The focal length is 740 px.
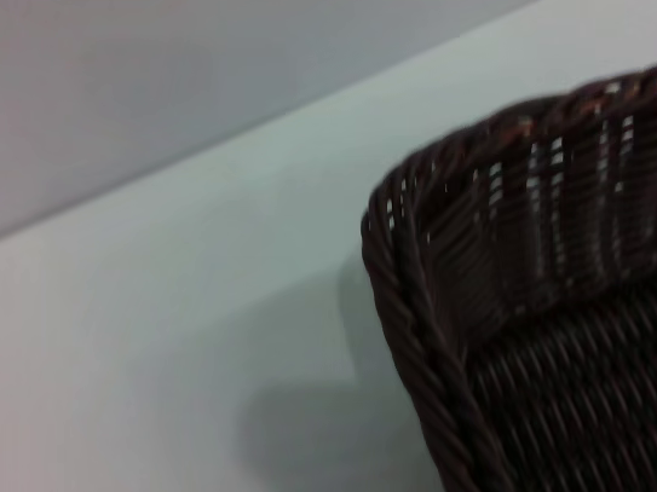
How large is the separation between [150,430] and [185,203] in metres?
0.131

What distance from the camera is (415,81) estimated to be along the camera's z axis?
428 mm

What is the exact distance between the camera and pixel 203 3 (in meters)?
0.340

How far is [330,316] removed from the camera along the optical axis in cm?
37.1

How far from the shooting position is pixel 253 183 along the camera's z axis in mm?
417

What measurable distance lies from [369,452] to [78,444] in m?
0.142

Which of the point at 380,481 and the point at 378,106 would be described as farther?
the point at 378,106

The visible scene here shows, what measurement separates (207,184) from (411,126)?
120 mm

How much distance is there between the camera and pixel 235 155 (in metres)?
0.429

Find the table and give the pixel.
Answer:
(161,324)

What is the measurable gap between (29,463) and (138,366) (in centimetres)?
6.8

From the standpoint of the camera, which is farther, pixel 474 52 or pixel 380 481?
pixel 474 52

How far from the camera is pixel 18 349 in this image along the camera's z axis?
1.271ft

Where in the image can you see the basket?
[404,277]

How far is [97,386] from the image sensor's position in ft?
1.216

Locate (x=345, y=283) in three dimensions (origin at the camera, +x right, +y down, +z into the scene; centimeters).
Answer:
(0.9, 1.9, 37.8)

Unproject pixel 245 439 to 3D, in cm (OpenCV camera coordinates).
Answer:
(-3.9, 9.1, 34.6)

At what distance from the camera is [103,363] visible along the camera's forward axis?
14.84 inches
